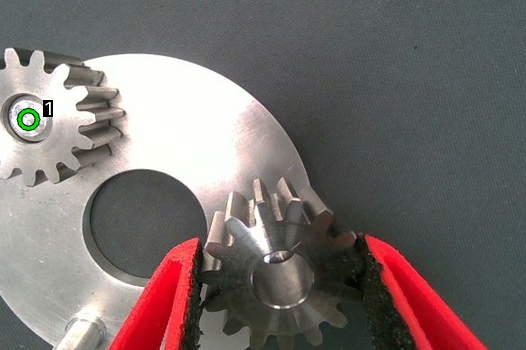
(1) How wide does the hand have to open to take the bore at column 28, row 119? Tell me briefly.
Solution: roughly 12 mm
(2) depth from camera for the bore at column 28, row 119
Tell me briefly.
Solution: Around 103 mm.
